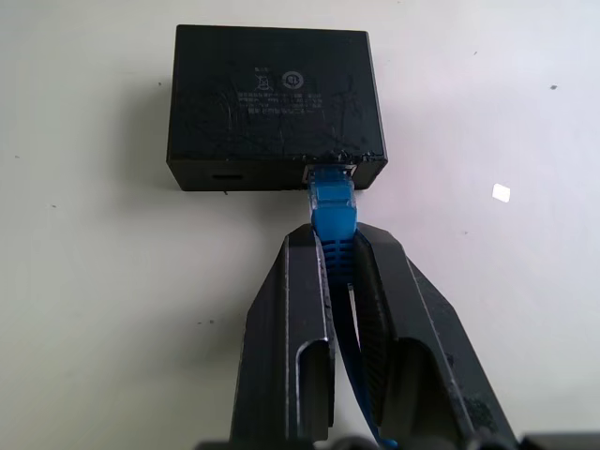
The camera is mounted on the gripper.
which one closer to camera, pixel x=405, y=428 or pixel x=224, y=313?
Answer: The nearer one is pixel x=405, y=428.
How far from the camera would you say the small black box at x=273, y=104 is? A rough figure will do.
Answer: Somewhere near 10 cm.
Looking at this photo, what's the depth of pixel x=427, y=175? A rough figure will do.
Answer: Around 12 cm.
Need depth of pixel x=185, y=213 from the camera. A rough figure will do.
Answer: 11 cm or so.
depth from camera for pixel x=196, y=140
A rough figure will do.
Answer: Pixel x=196, y=140 sits about 9 cm away.
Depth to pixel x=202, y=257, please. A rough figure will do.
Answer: Estimated at 10 cm.
